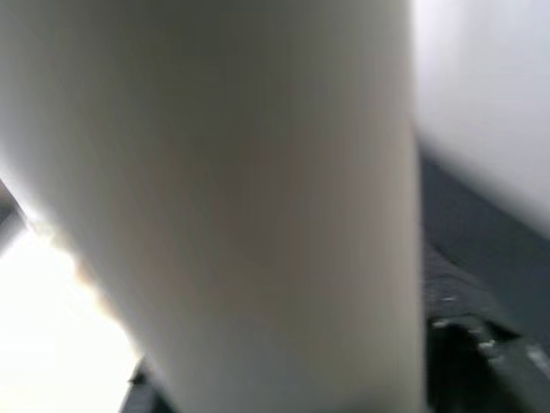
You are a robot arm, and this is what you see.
Work out how far the surface at column 170, row 329 is from the camera's viewpoint. 60 mm
Under 90 mm from the camera, the surface at column 184, row 268? Yes
How far away does the surface at column 142, row 185 sit from the point where this was shot? 47 mm
Please report the distance between the lens and the surface at column 183, row 36. 40 mm
What is the Euclidean distance between the surface at column 142, row 185 and the surface at column 170, row 329? 28 mm
How far away does the surface at column 346, row 115 sit from the point where this was shot? 46 mm
